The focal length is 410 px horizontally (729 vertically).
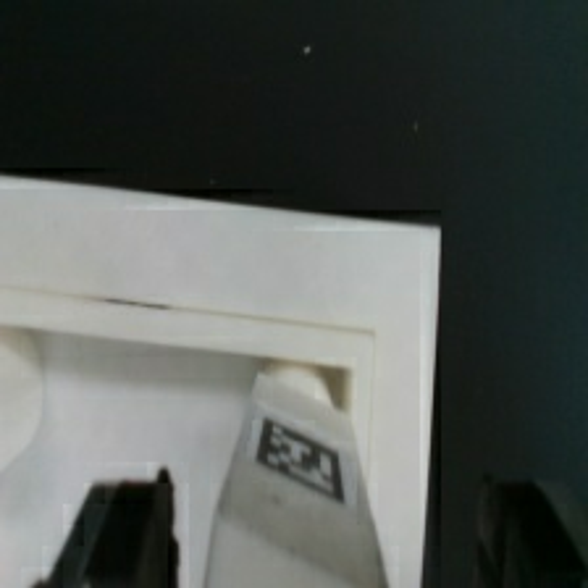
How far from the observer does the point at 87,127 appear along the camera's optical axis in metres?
0.158

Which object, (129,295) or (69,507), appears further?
(69,507)

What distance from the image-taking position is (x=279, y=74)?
0.523 ft

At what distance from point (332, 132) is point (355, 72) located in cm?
1.6

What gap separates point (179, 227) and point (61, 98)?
64 millimetres

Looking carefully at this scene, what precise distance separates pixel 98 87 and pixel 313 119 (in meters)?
0.082

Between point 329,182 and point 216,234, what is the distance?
0.050 metres

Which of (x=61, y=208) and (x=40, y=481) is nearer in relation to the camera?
(x=61, y=208)

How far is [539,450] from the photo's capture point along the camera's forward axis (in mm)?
171

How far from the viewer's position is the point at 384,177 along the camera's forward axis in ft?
0.534

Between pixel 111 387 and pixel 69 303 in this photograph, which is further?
pixel 111 387

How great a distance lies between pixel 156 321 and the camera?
13.4cm

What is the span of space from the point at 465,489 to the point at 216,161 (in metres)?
0.125

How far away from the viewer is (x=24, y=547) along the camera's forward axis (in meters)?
0.166

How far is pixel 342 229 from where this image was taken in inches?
5.30

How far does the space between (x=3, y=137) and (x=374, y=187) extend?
14.2 cm

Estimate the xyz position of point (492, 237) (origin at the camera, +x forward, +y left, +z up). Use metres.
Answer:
(0.165, -0.077, 0.012)

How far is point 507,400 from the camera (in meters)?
0.169

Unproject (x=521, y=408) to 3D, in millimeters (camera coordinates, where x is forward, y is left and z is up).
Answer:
(170, -91, -27)

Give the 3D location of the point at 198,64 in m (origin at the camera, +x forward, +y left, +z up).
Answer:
(0.158, 0.038, 0.048)

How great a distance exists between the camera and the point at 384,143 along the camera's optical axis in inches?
6.38
